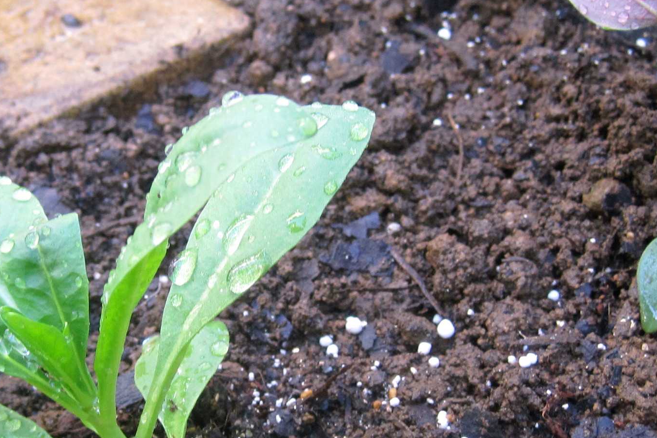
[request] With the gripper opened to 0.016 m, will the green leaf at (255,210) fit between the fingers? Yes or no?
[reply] No
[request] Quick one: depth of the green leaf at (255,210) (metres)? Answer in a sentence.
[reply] Along the camera's viewing axis, the green leaf at (255,210) is 0.351 m out.
